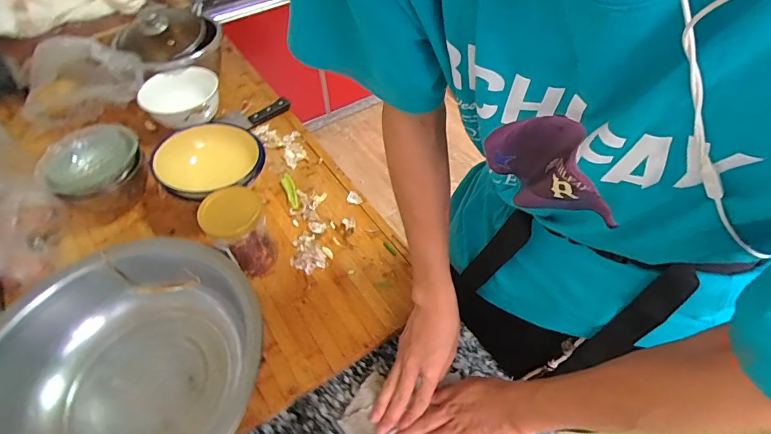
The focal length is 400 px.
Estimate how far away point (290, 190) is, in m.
0.734
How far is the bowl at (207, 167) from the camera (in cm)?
71.0
